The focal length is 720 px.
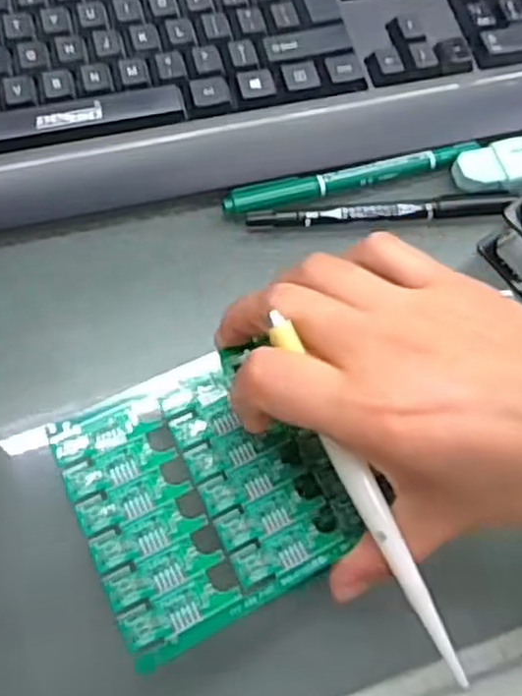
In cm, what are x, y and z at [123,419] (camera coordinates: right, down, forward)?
(-5.3, 2.6, 28.5)

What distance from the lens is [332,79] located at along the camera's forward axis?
0.356 meters

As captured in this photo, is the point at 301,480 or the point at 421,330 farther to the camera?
the point at 301,480

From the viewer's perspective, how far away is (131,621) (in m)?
0.262

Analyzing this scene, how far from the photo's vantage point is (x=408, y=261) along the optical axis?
274 millimetres

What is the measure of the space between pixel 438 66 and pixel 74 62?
19.0cm

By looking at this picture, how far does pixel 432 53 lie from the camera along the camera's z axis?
367 mm

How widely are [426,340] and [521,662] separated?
13.8 centimetres

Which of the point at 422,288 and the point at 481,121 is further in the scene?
the point at 481,121

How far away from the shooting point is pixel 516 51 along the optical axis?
375 millimetres

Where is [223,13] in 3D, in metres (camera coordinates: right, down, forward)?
(-0.019, -0.176, 0.355)

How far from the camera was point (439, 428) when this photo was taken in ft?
0.785

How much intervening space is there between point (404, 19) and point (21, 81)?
0.206 meters

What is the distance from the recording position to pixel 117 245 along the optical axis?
0.344 m

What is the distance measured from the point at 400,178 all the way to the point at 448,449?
176mm

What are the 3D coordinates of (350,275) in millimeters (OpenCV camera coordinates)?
(33, -28, 273)

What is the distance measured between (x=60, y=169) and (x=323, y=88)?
139mm

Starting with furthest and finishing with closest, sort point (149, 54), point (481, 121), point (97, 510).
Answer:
point (481, 121), point (149, 54), point (97, 510)

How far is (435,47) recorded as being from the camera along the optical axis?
0.368 meters

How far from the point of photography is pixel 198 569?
10.79 inches

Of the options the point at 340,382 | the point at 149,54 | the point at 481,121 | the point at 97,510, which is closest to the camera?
the point at 340,382

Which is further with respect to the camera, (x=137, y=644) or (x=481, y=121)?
(x=481, y=121)

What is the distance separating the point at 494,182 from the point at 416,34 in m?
0.089
